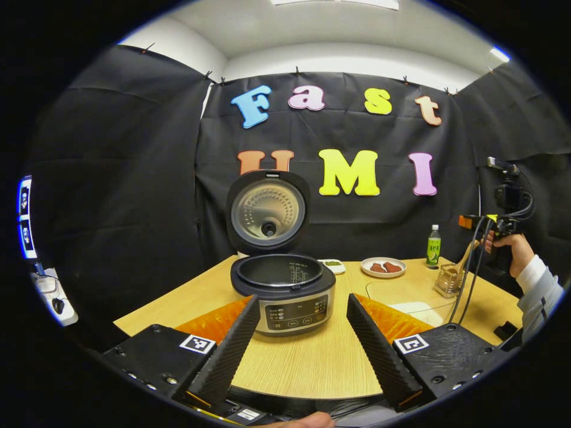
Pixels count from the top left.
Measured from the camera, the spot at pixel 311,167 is 0.94 m away.
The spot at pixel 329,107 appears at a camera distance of 0.91 m.
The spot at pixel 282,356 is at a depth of 0.26 m.
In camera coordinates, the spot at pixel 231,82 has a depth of 0.94 m.
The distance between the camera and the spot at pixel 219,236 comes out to 1.01 m.
